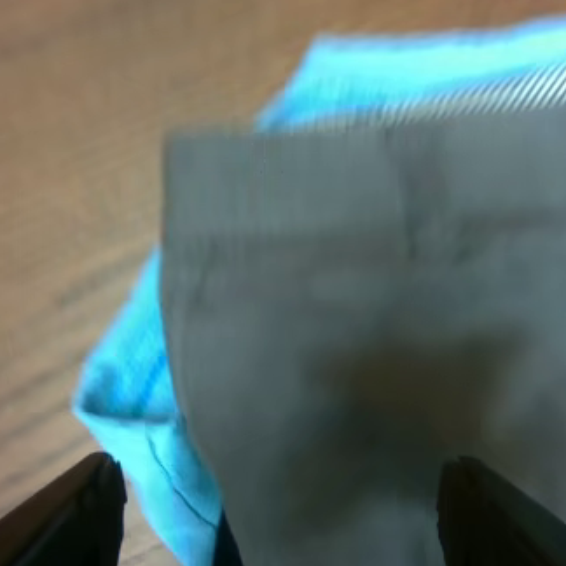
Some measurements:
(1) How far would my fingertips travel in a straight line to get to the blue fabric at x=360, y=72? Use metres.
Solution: That's about 0.139 metres.
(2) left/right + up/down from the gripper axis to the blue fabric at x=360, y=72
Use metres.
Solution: Move 0.026 metres to the right and 0.055 metres up.
